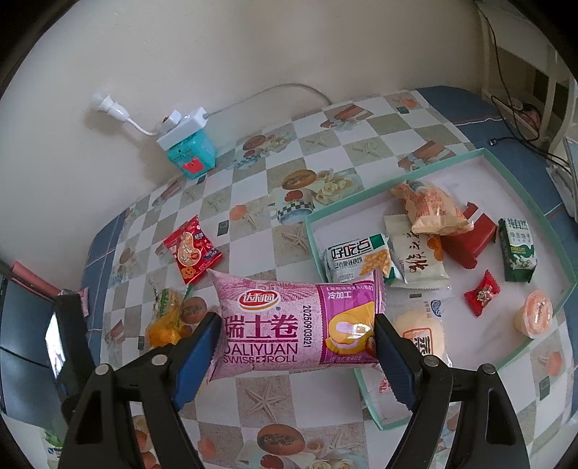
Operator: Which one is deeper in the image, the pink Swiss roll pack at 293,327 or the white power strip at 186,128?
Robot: The white power strip.
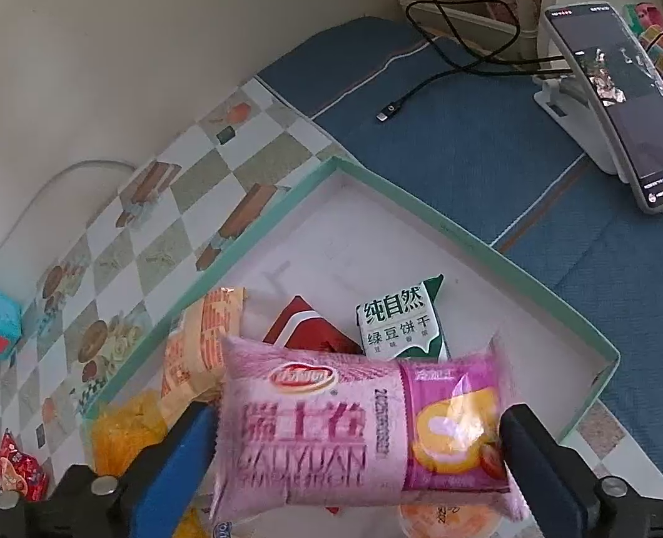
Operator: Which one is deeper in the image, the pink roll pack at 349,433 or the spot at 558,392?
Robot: The spot at 558,392.
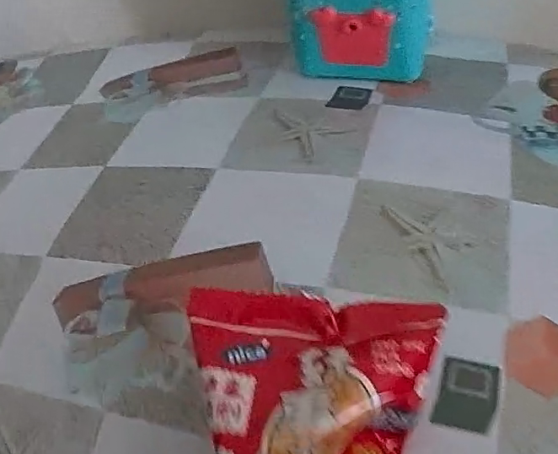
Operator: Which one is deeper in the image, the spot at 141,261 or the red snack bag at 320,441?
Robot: The spot at 141,261.
